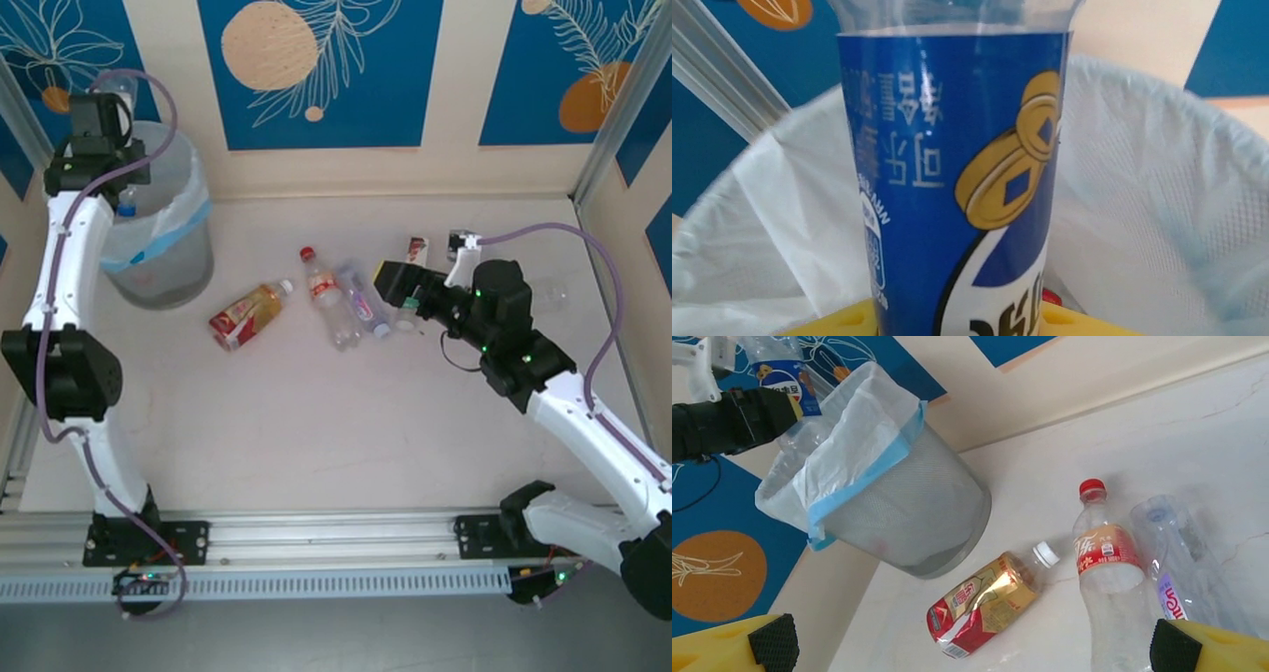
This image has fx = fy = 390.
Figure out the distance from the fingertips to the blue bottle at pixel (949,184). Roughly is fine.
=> 6 centimetres.
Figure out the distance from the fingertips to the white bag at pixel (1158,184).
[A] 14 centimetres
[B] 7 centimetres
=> [A]
